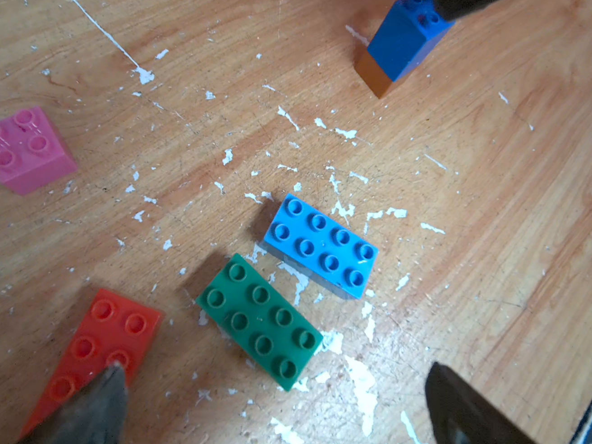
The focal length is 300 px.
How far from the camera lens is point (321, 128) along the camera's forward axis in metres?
0.220

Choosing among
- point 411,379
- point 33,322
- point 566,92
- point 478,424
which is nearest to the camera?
point 478,424

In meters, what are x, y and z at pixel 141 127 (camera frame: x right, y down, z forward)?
(-0.099, -0.056, 0.183)

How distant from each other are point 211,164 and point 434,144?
0.567 feet

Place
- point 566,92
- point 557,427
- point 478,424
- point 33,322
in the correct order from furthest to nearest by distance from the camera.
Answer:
point 566,92 > point 557,427 > point 33,322 > point 478,424

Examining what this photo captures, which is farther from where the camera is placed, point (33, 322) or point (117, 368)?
point (33, 322)

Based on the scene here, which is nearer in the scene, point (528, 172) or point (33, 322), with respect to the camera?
point (33, 322)

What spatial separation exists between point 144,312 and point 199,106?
12.7 centimetres

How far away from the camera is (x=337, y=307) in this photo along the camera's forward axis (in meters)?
0.192

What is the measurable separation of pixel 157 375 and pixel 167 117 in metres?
0.144

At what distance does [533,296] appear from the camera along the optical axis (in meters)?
0.236

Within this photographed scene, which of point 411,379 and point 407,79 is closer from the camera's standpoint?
point 411,379

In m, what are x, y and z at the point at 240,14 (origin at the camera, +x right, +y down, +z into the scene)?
(-0.043, -0.151, 0.225)

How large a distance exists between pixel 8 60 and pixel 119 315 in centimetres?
16.6

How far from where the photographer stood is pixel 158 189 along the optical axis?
0.177 m

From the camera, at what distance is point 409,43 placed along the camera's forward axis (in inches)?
8.02

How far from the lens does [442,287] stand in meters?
0.216

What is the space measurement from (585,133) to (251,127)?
0.310 metres

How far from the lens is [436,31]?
0.197 m

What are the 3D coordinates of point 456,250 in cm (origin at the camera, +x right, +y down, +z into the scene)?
(11.3, 1.8, 22.7)

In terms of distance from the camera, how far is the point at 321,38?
241mm

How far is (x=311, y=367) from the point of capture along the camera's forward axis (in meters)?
0.179

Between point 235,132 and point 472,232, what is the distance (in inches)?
7.26
